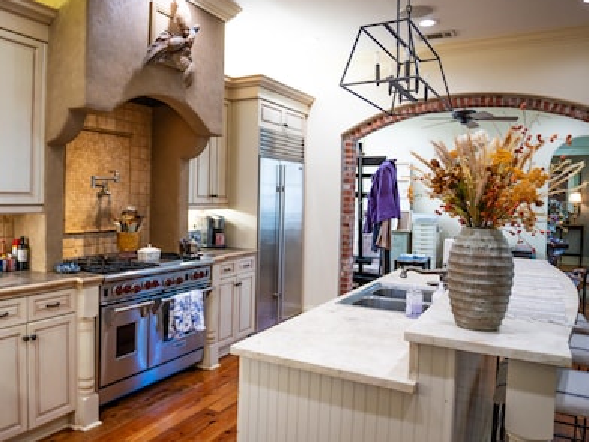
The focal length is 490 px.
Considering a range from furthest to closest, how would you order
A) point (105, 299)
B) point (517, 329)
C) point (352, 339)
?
point (105, 299), point (352, 339), point (517, 329)

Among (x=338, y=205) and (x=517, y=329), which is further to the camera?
(x=338, y=205)

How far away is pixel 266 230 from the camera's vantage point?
4.81m

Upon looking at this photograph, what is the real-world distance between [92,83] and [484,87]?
12.5 feet

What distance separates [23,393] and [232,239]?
2.52 m

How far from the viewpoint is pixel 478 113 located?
5.48 m

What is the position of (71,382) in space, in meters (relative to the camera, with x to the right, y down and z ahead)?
(-1.33, 0.96, 2.79)

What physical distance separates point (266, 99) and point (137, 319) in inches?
102

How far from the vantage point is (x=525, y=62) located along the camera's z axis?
488 centimetres

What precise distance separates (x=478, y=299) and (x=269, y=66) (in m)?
4.77

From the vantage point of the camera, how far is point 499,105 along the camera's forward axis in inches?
196

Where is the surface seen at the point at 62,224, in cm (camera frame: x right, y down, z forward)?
(-150, 2, 299)

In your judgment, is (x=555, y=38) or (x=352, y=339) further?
(x=555, y=38)

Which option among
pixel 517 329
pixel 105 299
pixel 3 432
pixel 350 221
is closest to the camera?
pixel 517 329

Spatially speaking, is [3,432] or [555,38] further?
[555,38]

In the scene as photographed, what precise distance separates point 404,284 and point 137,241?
2.09 m

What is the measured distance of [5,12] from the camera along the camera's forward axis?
102 inches

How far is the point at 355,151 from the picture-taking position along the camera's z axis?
5.61 m

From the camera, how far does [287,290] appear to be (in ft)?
17.3

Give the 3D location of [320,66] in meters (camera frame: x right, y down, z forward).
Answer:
(0.28, -1.75, 5.56)

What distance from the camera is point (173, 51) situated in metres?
3.27

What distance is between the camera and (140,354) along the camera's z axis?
325 cm

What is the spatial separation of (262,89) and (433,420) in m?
3.70
